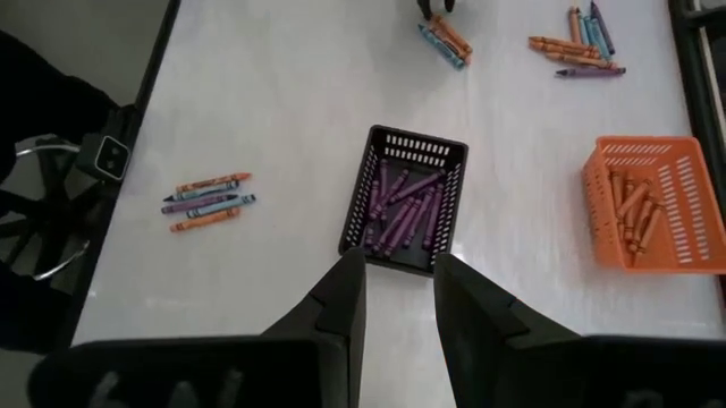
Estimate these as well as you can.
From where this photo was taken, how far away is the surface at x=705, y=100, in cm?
About 46.5 centimetres from the camera.
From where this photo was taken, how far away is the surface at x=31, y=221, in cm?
About 118.0 centimetres from the camera.
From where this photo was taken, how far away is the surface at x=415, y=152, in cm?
About 43.6 centimetres from the camera.
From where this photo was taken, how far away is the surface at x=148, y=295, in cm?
About 41.5 centimetres from the camera.
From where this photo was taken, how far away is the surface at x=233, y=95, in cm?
About 49.6 centimetres from the camera.
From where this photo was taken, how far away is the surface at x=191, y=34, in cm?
About 52.9 centimetres from the camera.
